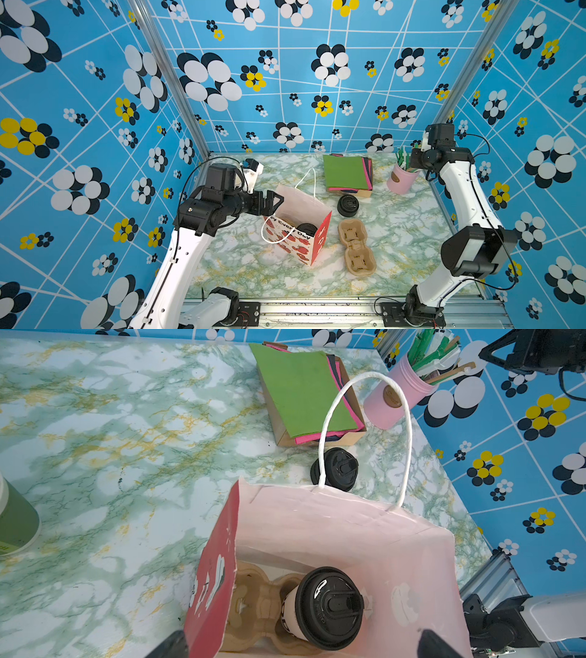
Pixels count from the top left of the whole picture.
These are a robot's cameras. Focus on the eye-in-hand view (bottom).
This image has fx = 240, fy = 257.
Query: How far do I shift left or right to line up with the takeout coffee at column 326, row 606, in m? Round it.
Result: right 0.03 meters
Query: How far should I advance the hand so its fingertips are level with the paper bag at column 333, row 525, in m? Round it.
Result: 0.15 meters
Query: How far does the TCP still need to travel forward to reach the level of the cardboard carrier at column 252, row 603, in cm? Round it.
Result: 19 centimeters
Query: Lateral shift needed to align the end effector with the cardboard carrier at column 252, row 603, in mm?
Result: left 68 millimeters
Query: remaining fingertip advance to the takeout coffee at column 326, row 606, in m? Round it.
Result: 0.14 meters
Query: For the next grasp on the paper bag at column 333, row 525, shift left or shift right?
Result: right
